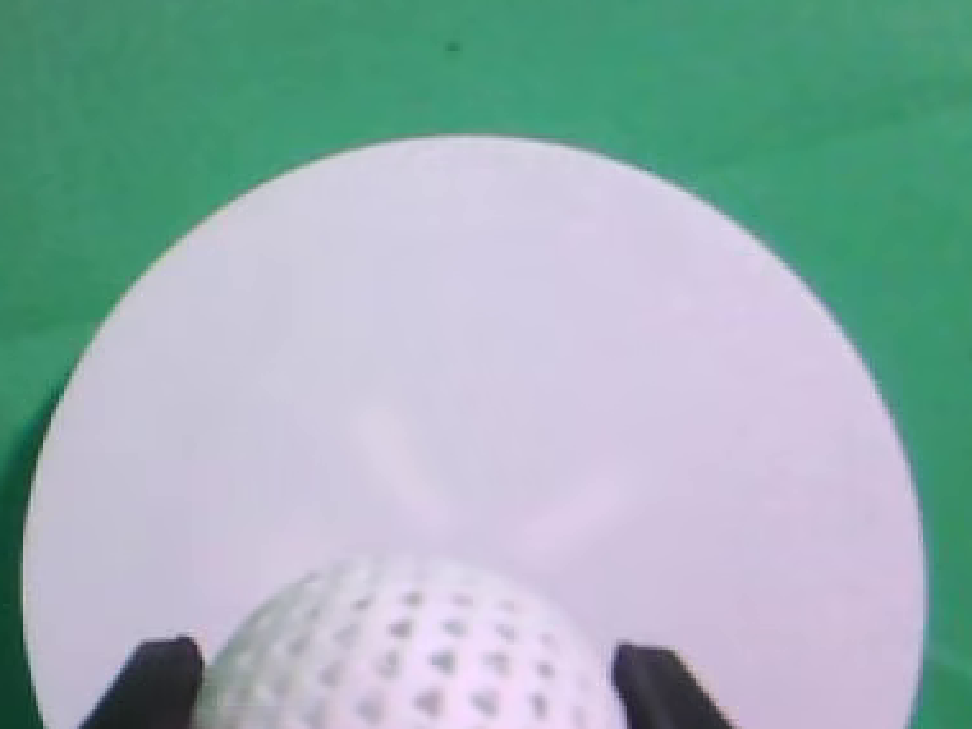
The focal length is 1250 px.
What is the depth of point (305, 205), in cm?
17.2
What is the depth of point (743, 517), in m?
0.17
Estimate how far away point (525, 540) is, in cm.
17.1
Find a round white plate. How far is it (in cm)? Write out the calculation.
Location: (507, 356)
Opposite edges: (54, 414), (916, 512)
Size in pixels = sqrt((916 - 54)^2 + (512 - 414)^2) = 868 px
Real size: about 11.6 cm
Distance from the camera = focal length * real size / size in pixels = 1250 * 11.6 / 868 = 16.7 cm
